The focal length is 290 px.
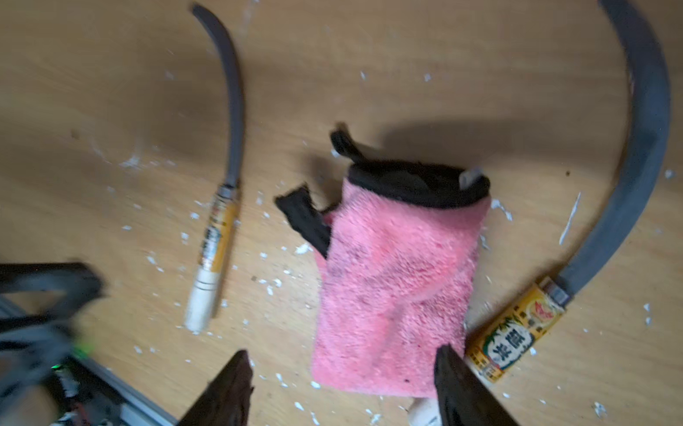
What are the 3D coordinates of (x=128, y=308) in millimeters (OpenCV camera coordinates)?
(-254, 105, 345)

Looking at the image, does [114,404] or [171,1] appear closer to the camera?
[171,1]

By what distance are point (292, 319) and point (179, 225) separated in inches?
5.90

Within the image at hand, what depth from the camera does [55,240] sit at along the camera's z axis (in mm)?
386

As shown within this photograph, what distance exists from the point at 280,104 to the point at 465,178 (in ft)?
0.528

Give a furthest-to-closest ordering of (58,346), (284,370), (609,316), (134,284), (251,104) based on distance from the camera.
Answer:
(134,284) > (284,370) > (251,104) > (609,316) > (58,346)

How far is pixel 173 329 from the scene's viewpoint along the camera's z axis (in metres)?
0.321

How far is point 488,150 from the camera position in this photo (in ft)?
0.632

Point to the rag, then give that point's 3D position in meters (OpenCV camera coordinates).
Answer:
(397, 282), at (0.032, 0.037, 0.171)

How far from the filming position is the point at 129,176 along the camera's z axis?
0.318 m

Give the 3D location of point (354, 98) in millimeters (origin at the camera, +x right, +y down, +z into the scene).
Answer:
(10, -82, 218)

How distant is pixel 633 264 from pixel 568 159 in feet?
0.219

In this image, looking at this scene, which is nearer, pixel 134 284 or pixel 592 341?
pixel 592 341

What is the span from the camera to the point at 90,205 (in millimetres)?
348

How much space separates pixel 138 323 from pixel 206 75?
0.277 meters

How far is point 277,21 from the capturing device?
0.761ft

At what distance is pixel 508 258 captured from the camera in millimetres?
197

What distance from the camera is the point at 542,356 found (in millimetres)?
198
